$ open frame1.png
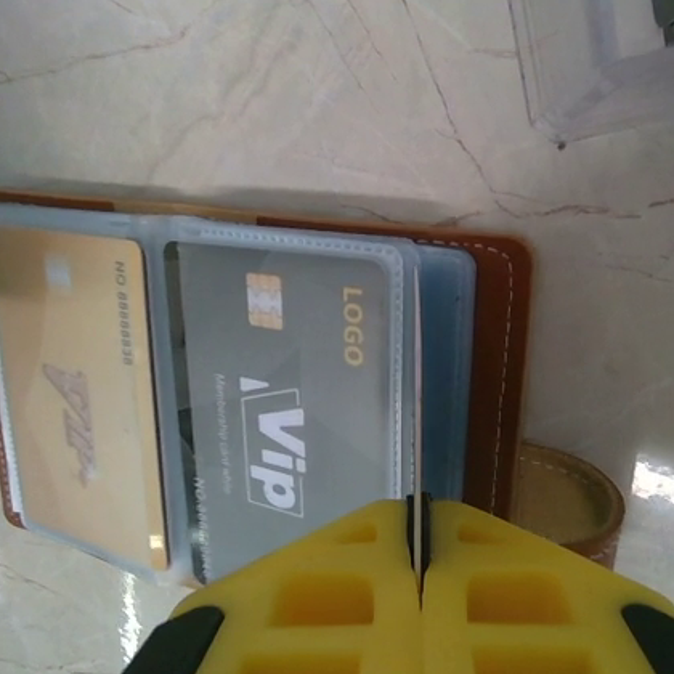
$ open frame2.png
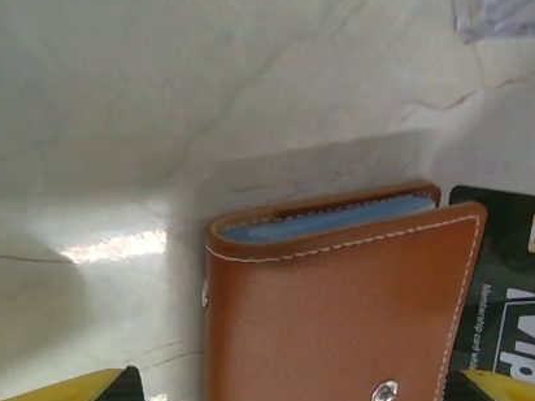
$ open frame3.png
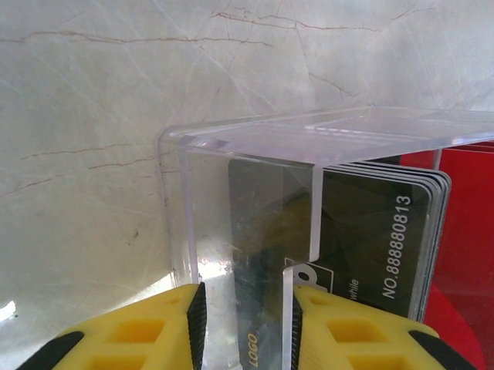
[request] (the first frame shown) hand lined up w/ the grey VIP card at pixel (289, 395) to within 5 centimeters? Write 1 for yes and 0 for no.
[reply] 1
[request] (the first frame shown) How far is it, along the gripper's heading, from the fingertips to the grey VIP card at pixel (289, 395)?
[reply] 4.2 centimeters.
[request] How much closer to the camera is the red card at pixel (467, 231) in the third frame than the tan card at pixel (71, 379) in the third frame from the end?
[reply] 7.4 centimeters.
